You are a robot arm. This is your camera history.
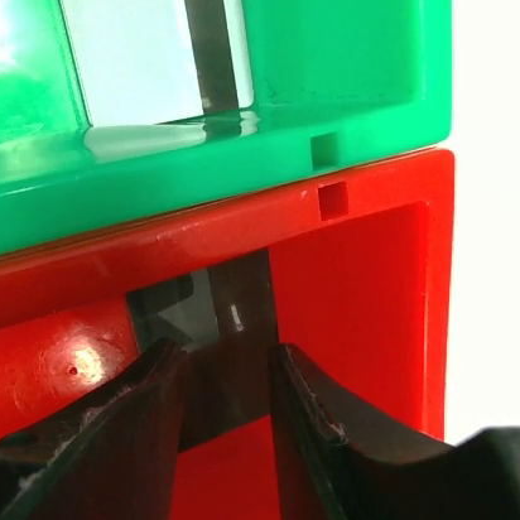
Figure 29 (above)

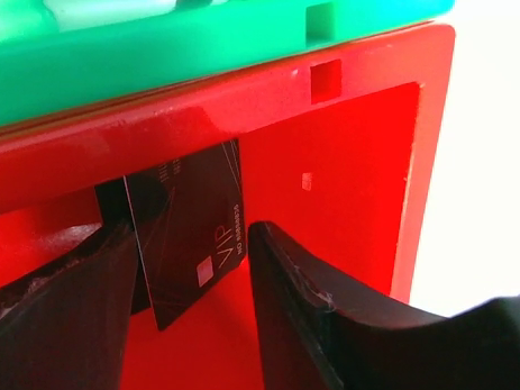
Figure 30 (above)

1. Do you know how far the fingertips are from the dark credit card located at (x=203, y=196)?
0.5 in
